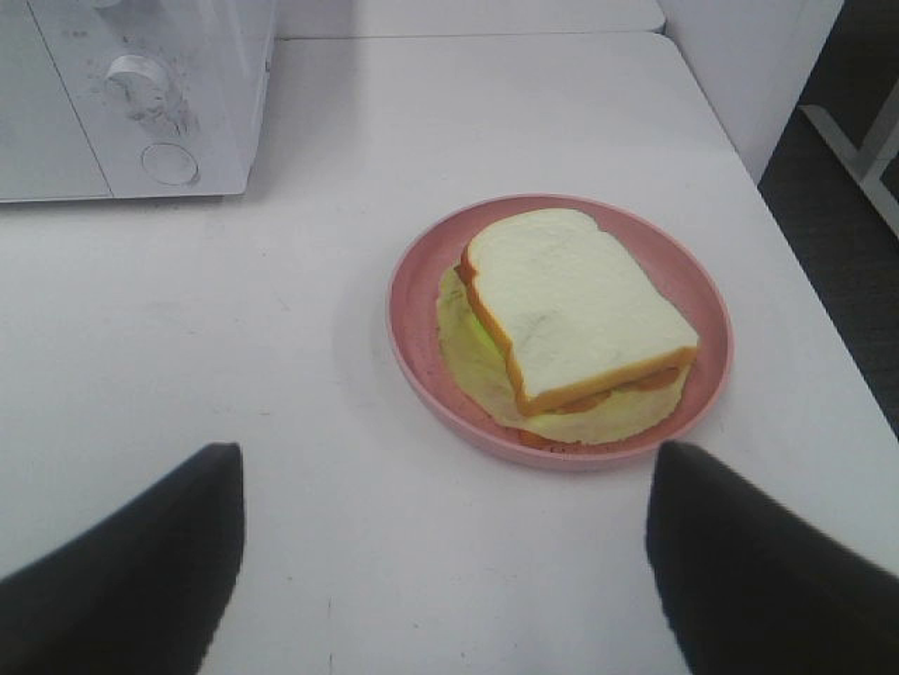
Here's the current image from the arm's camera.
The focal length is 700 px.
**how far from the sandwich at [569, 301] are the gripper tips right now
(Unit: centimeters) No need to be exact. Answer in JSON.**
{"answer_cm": 30}

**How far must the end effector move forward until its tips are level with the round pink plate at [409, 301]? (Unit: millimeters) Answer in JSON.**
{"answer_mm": 317}

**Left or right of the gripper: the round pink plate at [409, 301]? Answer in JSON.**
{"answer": "left"}

